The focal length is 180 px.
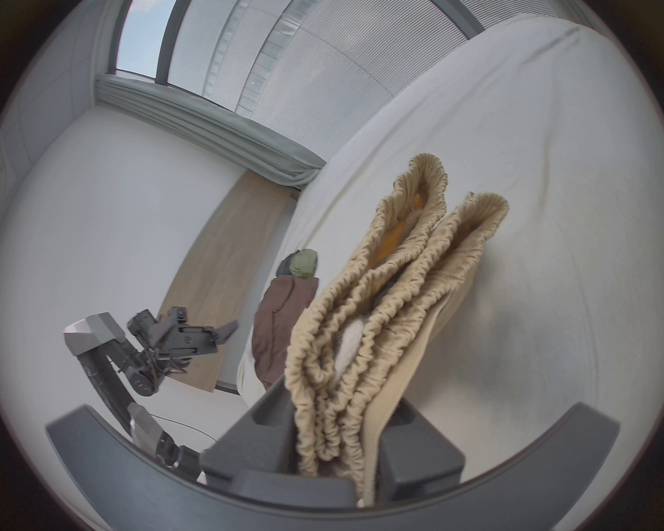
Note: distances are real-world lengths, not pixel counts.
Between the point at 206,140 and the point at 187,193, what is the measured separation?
44.4 centimetres

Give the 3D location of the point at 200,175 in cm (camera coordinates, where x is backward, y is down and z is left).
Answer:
(-100.4, -63.7, 92.1)

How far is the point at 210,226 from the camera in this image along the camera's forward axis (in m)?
0.946

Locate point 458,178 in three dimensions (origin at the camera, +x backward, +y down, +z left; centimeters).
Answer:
(-22.5, -13.7, -19.9)

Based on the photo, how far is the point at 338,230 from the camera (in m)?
0.505

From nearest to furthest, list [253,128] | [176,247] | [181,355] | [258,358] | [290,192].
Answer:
[181,355] < [258,358] < [176,247] < [253,128] < [290,192]

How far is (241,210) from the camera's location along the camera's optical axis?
3.560 ft

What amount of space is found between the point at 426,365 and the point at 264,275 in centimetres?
100.4

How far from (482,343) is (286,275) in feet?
1.794

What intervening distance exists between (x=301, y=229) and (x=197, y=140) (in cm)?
118.4

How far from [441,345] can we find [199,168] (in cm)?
157.6

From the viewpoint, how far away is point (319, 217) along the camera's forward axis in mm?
700

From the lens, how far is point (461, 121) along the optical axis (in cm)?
25.1

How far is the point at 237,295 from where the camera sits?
3.003ft

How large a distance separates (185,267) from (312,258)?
78.0 cm

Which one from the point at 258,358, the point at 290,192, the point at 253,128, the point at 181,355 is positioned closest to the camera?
the point at 181,355

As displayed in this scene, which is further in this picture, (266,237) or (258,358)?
(266,237)

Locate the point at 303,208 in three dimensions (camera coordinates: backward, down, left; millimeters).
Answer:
(-1046, -350, 168)

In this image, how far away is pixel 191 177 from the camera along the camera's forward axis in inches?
37.95

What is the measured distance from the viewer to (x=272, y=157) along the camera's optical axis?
43.72 inches

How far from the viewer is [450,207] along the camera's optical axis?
0.721ft

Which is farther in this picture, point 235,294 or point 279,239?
point 279,239
